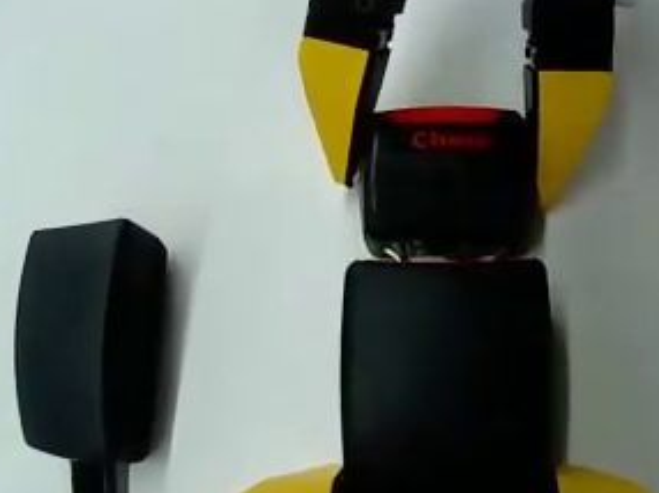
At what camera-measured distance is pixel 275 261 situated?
15.6 cm

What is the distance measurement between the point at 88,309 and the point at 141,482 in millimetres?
56

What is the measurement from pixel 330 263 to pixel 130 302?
0.210ft

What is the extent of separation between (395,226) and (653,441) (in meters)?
0.096

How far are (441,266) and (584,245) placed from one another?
0.192 feet

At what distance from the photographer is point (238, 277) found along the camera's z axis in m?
0.157

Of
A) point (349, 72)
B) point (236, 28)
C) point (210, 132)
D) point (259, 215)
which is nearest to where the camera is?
point (349, 72)

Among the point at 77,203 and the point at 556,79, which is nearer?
the point at 556,79

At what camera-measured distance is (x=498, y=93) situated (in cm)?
16.3

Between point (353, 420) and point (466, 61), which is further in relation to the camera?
point (466, 61)

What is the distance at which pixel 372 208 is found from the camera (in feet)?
0.441

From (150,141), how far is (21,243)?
7.7cm

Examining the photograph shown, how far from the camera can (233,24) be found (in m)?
0.213

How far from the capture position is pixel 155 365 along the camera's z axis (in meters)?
0.149

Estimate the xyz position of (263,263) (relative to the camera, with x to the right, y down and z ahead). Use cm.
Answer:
(-2.1, 0.6, 15.6)

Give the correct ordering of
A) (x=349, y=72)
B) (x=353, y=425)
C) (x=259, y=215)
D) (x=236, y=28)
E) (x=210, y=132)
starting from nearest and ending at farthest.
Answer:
(x=353, y=425) < (x=349, y=72) < (x=259, y=215) < (x=210, y=132) < (x=236, y=28)

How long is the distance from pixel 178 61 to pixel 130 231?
0.105 metres

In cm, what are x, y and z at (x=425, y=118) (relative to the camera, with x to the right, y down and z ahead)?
(2.6, -3.6, 13.3)

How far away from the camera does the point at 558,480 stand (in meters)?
0.085

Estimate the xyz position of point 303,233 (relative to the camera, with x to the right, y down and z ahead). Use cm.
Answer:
(-0.9, -0.4, 15.7)

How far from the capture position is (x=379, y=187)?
133 mm

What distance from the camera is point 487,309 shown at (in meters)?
0.101

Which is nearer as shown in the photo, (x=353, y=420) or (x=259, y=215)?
(x=353, y=420)
